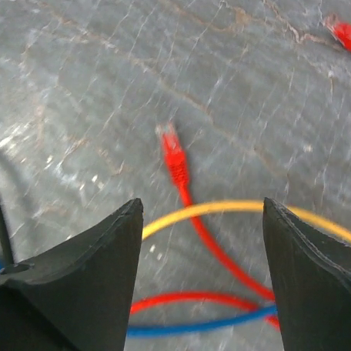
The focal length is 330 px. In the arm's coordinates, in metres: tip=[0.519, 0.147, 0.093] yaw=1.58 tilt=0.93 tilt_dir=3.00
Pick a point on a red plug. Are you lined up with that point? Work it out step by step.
Red plug: at (172, 147)
Going straight down, the gripper lands at: (182, 196)
Error right in the image ~ -0.007 m
Error up in the image ~ 0.033 m
Image right, in the arm's axes = (cos(yaw), sin(yaw)) = (cos(1.58), sin(1.58)) = (-0.009, 1.000)
Image up, in the arm's axes = (-sin(yaw), cos(yaw)) = (-1.000, -0.009)
Move = error right * image right + error up * image up = -0.007 * (-0.009, 1.000) + 0.033 * (-1.000, -0.009) = (-0.033, -0.007) m
Target = tip + move = (0.519, 0.147) + (-0.033, -0.007) = (0.486, 0.140) m
Length of the move = sqrt((-0.033)**2 + (-0.007)**2) = 0.034 m
Lined up (within 0.02 m)? 0.034 >= 0.02, so no
